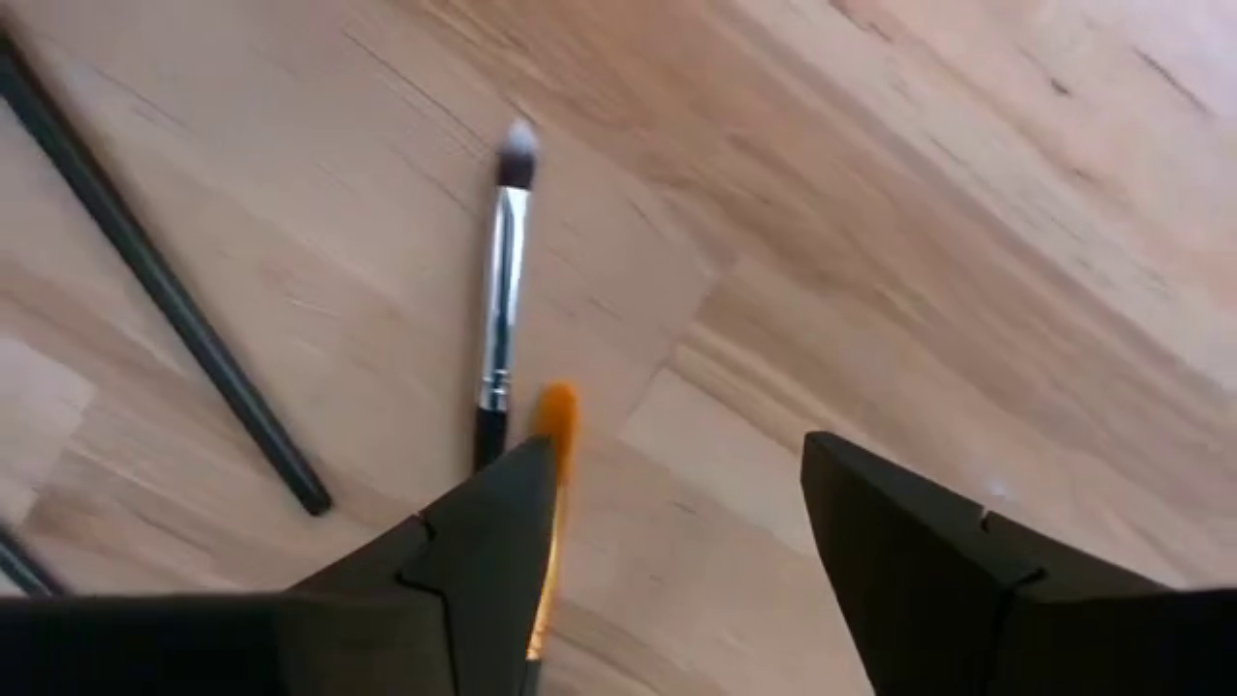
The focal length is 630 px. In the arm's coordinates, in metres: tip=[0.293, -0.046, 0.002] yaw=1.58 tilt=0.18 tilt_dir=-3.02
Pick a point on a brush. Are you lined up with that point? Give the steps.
Brush: at (517, 153)
Going straight down, the gripper lands at: (686, 428)
Error right in the picture ≈ -0.033 m
Error up in the picture ≈ 0.051 m
Picture right, in the arm's axes = (cos(yaw), sin(yaw)) = (cos(1.58), sin(1.58)) = (-0.009, 1.000)
Picture up, in the arm's axes = (-sin(yaw), cos(yaw)) = (-1.000, -0.009)
Move = error right × picture right + error up × picture up = -0.033 × (-0.009, 1.000) + 0.051 × (-1.000, -0.009) = (-0.051, -0.033) m
New position = tip + move = (0.293, -0.046) + (-0.051, -0.033) = (0.242, -0.079) m
Length of the move = √((-0.051)² + (-0.033)²) = 0.061 m
Lined up (within 0.02 m)? 0.061 ≥ 0.02, so no
